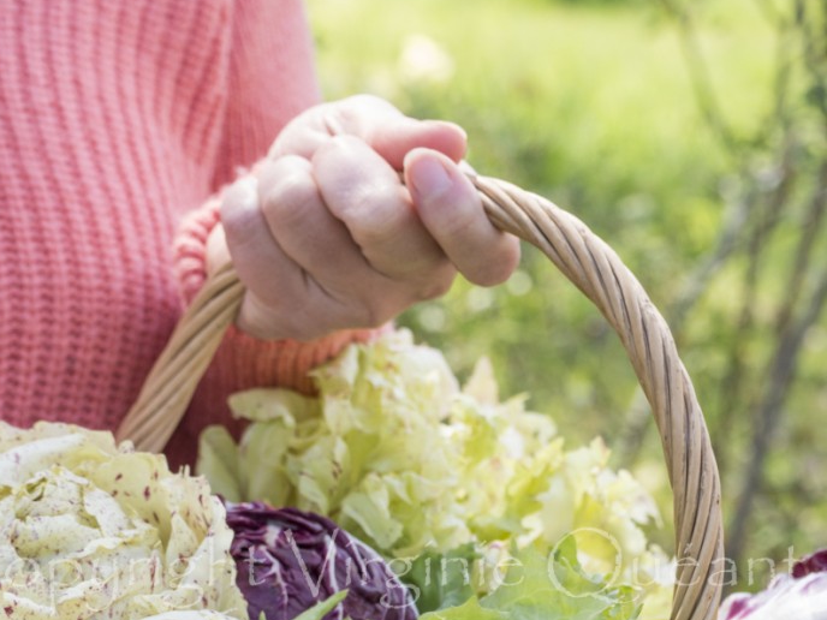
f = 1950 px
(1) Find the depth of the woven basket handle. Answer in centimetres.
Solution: approximately 69.8 cm
